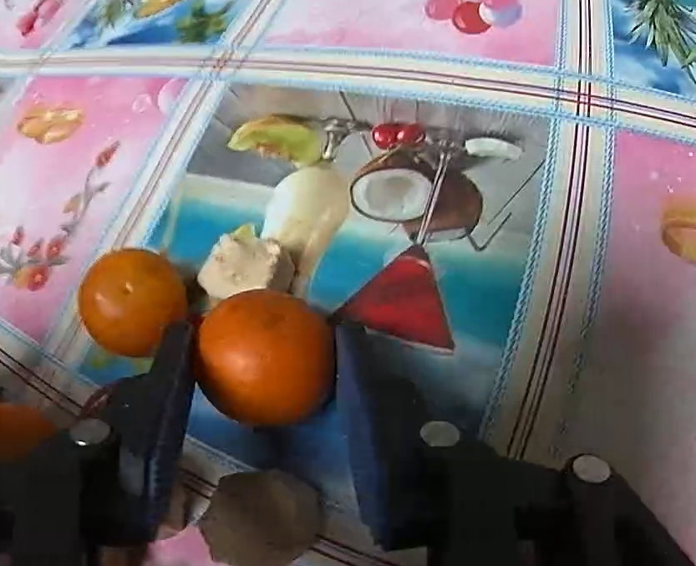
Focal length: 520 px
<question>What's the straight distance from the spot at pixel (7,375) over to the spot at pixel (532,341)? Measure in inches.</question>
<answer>~6.9 inches</answer>
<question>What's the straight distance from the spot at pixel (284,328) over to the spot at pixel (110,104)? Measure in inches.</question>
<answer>~6.2 inches</answer>
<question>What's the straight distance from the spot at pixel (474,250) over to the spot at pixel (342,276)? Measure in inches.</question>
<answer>~1.5 inches</answer>
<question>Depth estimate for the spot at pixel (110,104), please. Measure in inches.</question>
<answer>~8.1 inches</answer>
